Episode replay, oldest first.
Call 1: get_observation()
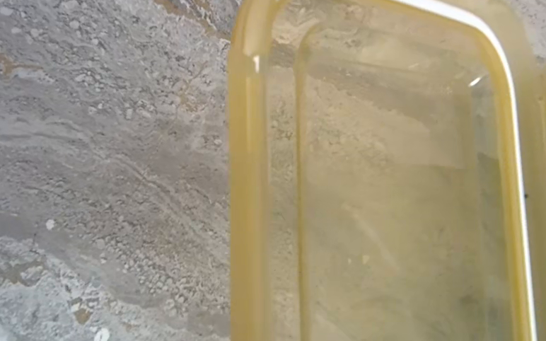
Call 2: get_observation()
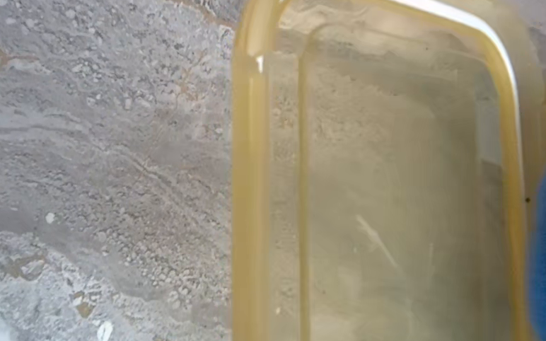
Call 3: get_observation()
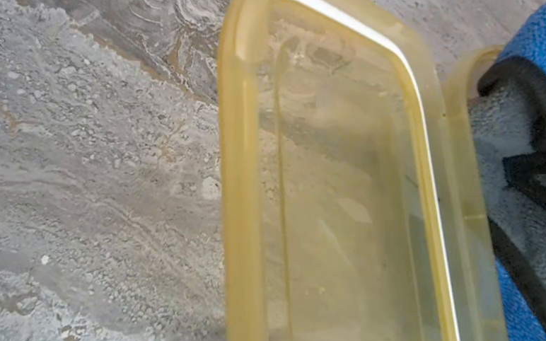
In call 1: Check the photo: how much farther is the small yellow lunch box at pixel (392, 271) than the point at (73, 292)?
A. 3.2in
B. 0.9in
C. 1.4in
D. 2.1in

C

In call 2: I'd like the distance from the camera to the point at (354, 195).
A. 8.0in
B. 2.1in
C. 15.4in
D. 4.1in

A

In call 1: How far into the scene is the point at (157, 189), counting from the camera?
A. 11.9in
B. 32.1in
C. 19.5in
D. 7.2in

D

